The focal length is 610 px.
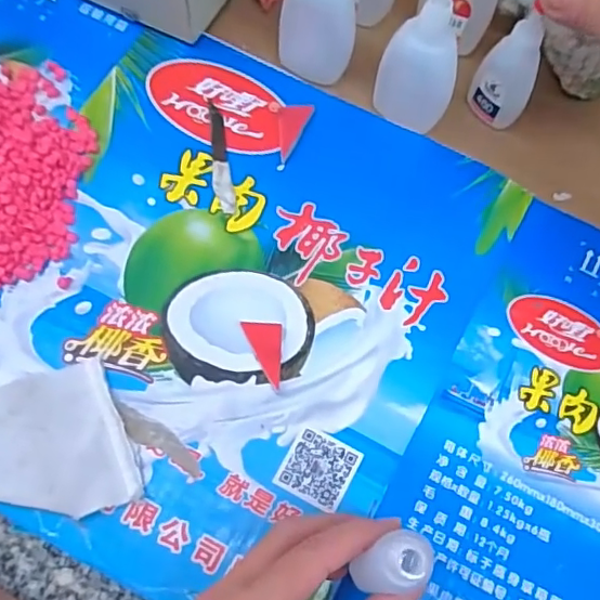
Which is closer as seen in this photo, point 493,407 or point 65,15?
point 493,407

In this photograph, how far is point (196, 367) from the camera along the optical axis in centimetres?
32.1

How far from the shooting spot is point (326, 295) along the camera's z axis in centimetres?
34.0

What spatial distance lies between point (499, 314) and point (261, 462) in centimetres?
15.5

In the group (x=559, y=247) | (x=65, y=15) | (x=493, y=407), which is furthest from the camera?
(x=65, y=15)

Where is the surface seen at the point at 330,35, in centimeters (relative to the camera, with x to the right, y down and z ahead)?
(1.8, -15.3, 37.4)

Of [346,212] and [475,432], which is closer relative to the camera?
[475,432]

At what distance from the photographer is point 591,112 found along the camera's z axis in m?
0.39

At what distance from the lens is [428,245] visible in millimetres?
352

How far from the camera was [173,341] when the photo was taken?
1.070 ft

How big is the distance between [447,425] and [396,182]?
0.476 feet

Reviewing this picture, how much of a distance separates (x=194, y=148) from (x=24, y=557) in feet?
0.79

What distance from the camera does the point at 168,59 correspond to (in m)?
0.40

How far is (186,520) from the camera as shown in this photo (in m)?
0.29

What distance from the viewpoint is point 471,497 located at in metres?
0.30

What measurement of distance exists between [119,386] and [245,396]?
65 mm

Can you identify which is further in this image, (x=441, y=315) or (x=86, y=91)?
(x=86, y=91)

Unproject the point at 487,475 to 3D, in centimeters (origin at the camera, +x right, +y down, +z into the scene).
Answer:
(9.7, 9.1, 30.6)

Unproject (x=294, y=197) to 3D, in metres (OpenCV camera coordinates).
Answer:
(-0.004, -0.058, 0.362)

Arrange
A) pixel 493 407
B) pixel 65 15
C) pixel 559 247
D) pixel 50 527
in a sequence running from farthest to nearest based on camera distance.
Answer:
pixel 65 15, pixel 559 247, pixel 493 407, pixel 50 527

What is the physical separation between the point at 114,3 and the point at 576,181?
0.31 meters

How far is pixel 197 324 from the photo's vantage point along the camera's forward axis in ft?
1.08

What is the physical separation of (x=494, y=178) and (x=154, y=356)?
22.1 centimetres
